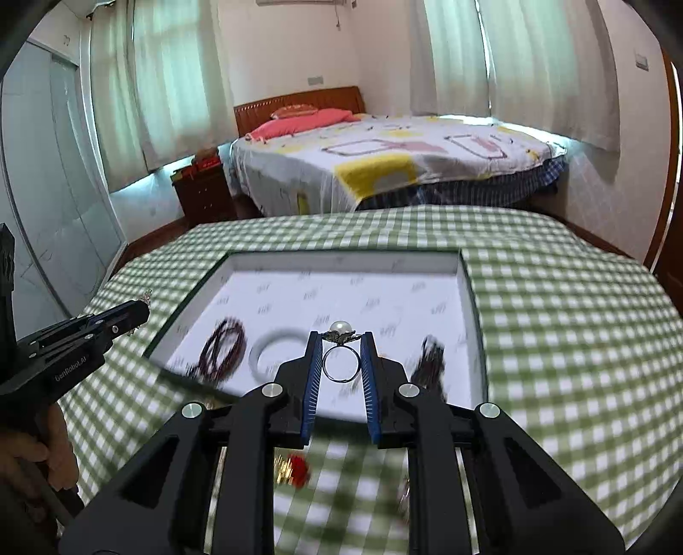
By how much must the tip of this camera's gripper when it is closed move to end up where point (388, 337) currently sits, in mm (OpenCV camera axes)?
(45, 24, 123)

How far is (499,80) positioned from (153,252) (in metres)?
1.936

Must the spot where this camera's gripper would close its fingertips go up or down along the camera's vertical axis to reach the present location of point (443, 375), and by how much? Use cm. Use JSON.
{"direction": "down", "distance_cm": 5.1}

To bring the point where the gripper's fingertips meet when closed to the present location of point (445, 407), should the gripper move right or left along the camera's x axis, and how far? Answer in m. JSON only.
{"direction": "right", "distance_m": 0.028}

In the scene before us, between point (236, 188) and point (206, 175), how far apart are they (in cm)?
44.5

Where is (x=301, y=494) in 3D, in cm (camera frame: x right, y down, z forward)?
(-3.0, 15.9, 14.1)

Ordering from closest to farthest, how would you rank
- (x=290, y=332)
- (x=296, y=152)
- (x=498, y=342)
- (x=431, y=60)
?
(x=498, y=342) < (x=290, y=332) < (x=296, y=152) < (x=431, y=60)

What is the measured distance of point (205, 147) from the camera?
1.961 m

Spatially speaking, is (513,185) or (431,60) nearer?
(513,185)

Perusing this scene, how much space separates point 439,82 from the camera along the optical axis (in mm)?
1433

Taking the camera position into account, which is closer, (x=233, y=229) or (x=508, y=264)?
(x=508, y=264)

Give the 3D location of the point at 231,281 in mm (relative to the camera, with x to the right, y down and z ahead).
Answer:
(-167, 9, 373)

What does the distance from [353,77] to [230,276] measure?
2.949 m

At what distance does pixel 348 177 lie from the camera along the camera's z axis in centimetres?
56.6

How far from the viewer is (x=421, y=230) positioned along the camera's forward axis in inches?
17.76

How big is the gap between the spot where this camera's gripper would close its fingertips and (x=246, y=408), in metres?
0.071

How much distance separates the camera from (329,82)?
89.20 inches

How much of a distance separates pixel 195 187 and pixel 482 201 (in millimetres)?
2051

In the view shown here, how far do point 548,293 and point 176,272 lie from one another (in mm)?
605

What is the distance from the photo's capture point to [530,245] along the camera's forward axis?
0.329m

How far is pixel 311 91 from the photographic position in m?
2.196

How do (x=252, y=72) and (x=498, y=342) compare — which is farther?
(x=252, y=72)

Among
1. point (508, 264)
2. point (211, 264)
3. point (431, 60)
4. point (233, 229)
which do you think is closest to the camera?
point (508, 264)

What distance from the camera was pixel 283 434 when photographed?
60 millimetres

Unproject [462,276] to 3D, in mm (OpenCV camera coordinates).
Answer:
(135, 1, 276)

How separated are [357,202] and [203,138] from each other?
7.087ft

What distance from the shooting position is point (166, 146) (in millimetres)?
1748
